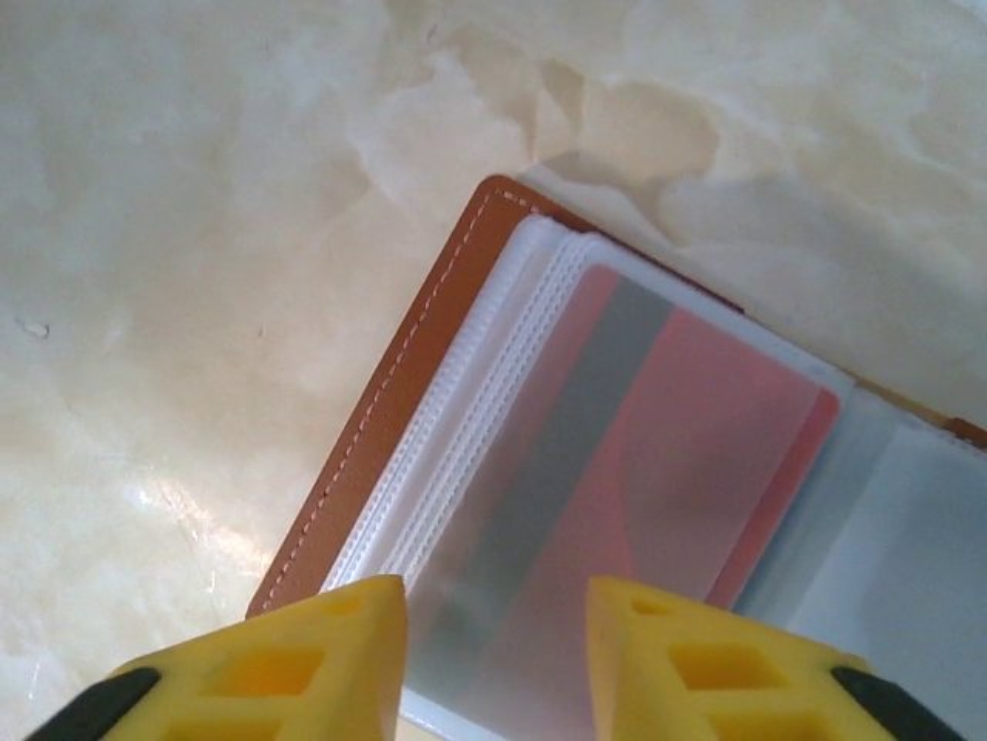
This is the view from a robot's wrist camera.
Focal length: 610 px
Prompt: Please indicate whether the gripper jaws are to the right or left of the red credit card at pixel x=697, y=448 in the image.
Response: left

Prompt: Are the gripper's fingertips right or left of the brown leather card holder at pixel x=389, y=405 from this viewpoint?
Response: right

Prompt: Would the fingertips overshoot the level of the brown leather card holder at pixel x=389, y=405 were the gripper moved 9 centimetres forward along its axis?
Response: Yes.

